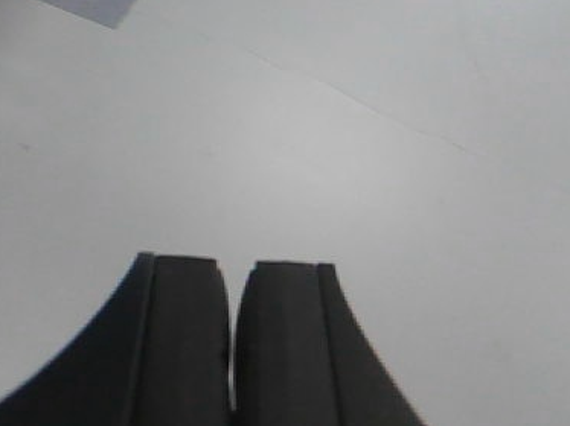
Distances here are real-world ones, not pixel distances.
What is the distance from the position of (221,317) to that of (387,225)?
1161 mm

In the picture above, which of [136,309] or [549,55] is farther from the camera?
[549,55]

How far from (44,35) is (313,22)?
49.9cm

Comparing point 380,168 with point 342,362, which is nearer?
point 342,362

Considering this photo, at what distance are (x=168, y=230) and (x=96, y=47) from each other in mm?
393

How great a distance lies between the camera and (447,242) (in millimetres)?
1281

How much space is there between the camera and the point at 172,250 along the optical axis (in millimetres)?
1051

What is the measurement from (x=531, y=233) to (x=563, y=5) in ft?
1.831

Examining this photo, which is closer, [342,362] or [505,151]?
[342,362]

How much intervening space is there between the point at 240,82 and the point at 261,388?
48.62 inches

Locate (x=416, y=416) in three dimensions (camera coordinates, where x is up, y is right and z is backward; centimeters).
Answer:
(-2.7, 1.8, -10.8)

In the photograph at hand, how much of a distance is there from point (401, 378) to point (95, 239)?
0.488 m

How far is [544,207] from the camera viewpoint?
135.6cm

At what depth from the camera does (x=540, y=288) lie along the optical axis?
128.8 centimetres

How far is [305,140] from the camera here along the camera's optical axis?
1.286 m

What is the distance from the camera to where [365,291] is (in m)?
1.183

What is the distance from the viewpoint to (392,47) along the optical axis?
1432mm

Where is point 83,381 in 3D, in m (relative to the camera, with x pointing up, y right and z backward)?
(-0.021, -0.026, -0.096)

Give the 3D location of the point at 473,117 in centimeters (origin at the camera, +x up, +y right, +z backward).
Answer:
(17.5, 34.1, -140.2)

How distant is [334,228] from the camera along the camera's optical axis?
122.1 cm

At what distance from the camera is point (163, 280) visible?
0.122 metres
